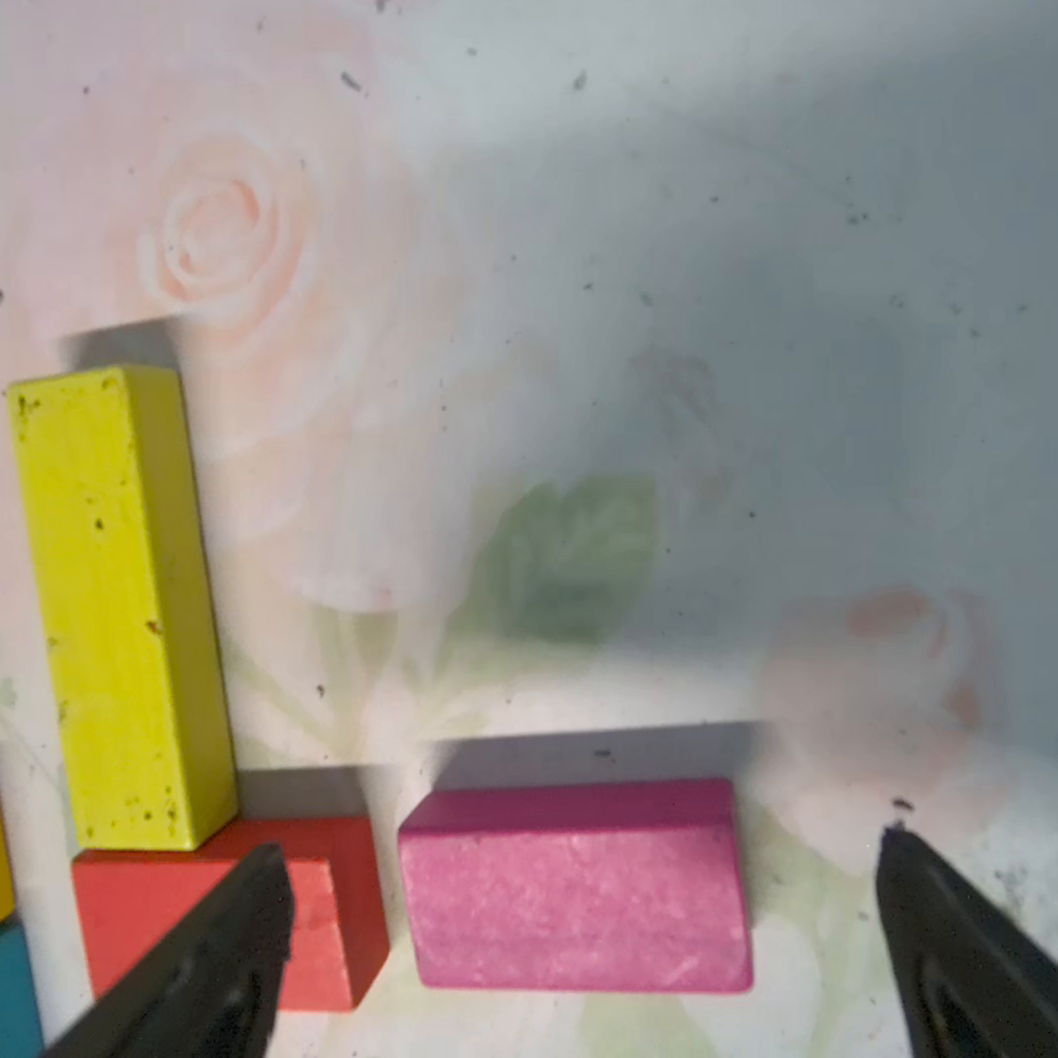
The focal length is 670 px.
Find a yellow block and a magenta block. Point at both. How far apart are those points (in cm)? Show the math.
Yellow block: at (102, 444), depth ≈ 12.9 cm
Magenta block: at (568, 889), depth ≈ 11.5 cm
Offset across the image ≈ 11.5 cm
Depth offset = 12.9 - 11.5 = 1.4 cm
Total distance = sqrt(offset across the image^2 + depth offset^2) = sqrt(11.5^2 + 1.4^2) = 11.6 cm
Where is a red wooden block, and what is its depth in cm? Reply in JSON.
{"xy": [135, 889], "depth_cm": 13.6}
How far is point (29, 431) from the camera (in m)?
0.133
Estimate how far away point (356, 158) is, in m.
0.128
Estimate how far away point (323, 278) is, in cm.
13.1
